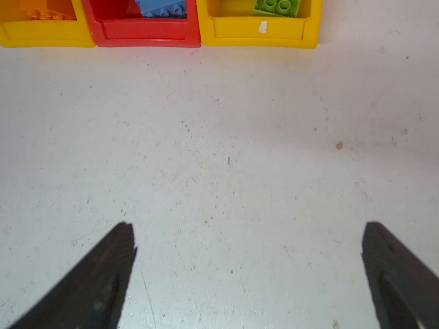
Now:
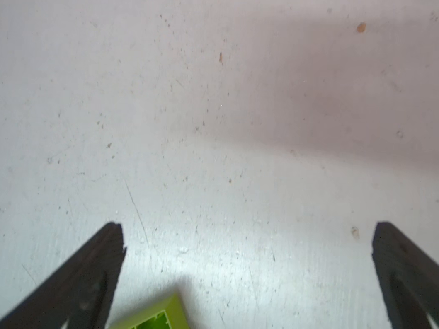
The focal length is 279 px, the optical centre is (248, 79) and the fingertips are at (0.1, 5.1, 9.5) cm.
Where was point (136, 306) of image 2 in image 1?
out of view
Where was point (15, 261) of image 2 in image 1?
out of view
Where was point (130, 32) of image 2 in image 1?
[156, 133]
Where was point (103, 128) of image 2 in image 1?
[125, 216]
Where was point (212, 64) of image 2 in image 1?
[222, 166]
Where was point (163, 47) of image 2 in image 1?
[183, 148]
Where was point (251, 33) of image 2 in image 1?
[253, 142]
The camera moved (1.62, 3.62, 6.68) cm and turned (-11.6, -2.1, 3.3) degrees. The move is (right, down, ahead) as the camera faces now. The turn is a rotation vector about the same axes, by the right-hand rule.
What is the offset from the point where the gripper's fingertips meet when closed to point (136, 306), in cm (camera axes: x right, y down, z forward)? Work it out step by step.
Same point in image 1: out of view, so can't triangulate
Depth ~ 20.5 cm
Right of the camera ~ -8.2 cm
Down from the camera ~ 15.6 cm
From the fingertips = (right, down, depth) - fingertips = (-8.2, 15.6, 20.5) - (0.1, 5.1, 9.5) = (-8.3, 10.5, 11.0) cm
Between the fingers? no
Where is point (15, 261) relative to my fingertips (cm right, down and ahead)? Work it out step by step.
Same point in image 1: out of view, so can't triangulate
Depth ~ 22.3 cm
Right of the camera ~ -18.7 cm
Down from the camera ~ 13.6 cm
From the fingertips = (right, down, depth) - fingertips = (-18.7, 13.6, 22.3) - (0.1, 5.1, 9.5) = (-18.8, 8.5, 12.8) cm
Between the fingers? no
